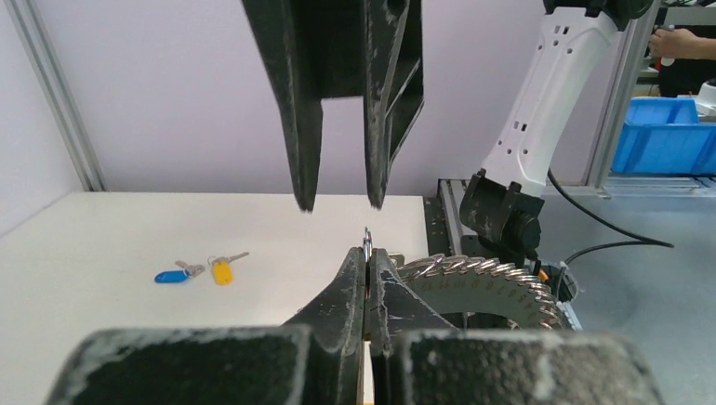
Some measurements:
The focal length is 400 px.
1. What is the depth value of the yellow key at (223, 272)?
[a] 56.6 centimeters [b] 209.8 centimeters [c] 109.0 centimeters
a
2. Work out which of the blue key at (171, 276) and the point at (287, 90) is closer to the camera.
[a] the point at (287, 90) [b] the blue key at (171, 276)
a
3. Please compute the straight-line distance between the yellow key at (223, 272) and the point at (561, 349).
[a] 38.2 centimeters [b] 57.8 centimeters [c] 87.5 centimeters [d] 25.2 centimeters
b
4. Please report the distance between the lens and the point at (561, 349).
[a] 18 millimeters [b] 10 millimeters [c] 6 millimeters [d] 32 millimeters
d
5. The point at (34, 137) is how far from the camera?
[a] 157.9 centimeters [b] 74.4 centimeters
b
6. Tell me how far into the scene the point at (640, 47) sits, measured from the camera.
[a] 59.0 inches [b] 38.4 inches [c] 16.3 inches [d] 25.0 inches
d
